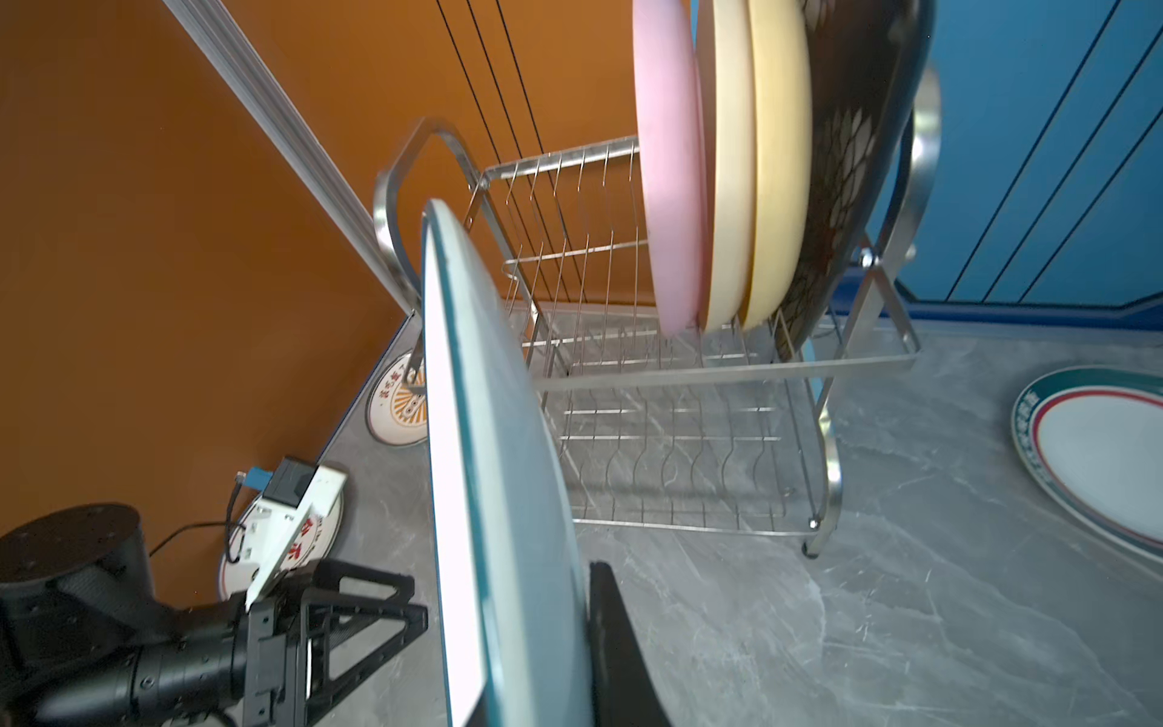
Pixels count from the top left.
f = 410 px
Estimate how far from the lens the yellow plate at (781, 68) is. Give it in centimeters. 16.8
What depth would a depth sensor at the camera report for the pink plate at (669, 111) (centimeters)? 18.1
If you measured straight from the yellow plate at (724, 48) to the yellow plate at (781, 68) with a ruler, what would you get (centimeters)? 2.5
